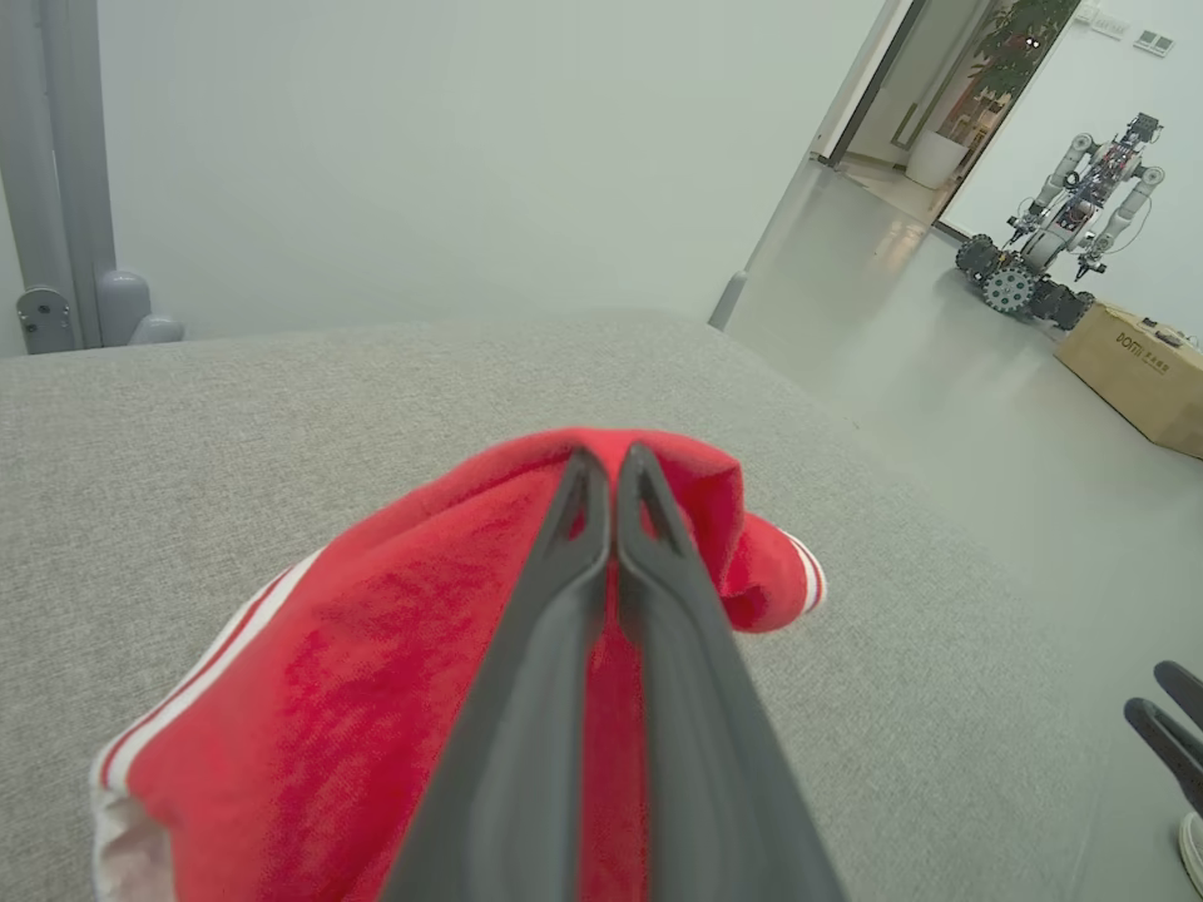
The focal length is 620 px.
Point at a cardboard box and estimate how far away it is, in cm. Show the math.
Position in the image: (1184, 399)
Endpoints: (1135, 427), (1191, 347)
Size in the image = √((1191 - 1135)² + (427 - 347)²) = 98 px
True size ≈ 30.3 cm
Depth = focal length × true size / size in the image = 620 × 30.3 / 98 = 191.7 cm
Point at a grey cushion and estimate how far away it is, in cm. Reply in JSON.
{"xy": [54, 502], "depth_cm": 21.7}
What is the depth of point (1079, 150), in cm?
238.4
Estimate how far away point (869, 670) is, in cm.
31.3
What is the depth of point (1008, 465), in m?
1.46
